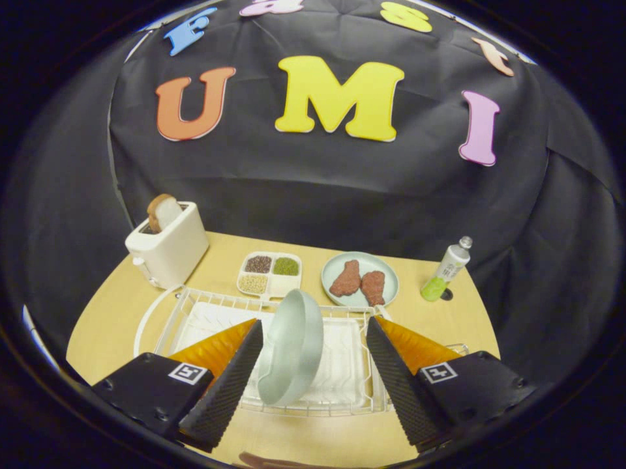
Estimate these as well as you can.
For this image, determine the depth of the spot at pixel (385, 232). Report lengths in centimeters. 69.1 centimetres
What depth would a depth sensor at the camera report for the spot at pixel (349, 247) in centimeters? 74.4 centimetres
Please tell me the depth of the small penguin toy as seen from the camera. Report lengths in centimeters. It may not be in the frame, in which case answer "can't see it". can't see it
